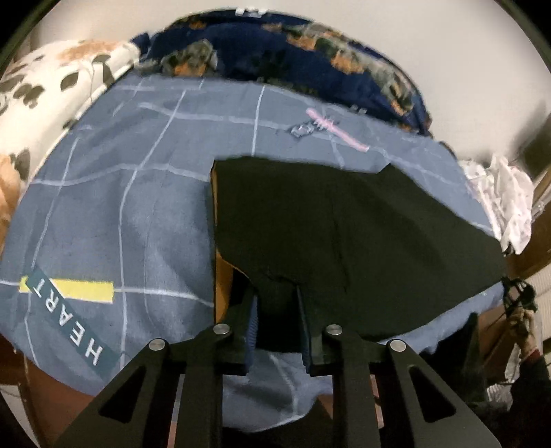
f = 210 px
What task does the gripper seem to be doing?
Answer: It seems to be handling a dark piece of clothing, perhaps to fold or spread it out.
Checking: how far is the point at (x=292, y=410) from my camera right now? (Unit: millimetres) No need to be exact.
Answer: 123 mm
Along the viewing direction, how far away is the point at (x=348, y=66)? (Unit: millimetres) No need to be exact.
Answer: 331 mm
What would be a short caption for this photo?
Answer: Gripper over a dark garment on a blue-grey surface
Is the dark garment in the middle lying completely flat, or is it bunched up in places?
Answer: Bunched up in places
